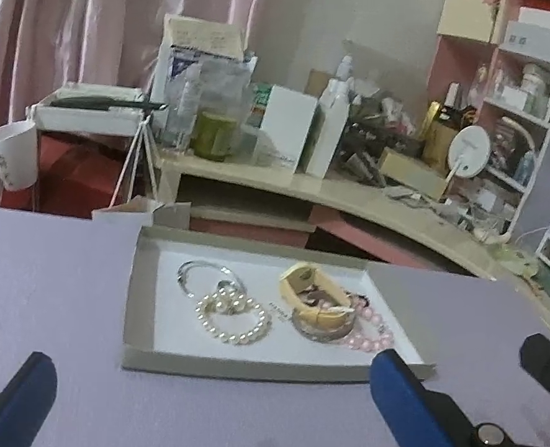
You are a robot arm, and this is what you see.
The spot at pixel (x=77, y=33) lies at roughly 32 inches from the camera.
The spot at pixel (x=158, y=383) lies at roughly 10 inches from the camera.
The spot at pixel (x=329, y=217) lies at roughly 35 inches from the camera.
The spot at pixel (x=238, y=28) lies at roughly 34 inches from the camera.
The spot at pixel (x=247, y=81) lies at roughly 32 inches from the camera.
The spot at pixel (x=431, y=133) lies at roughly 48 inches from the camera.
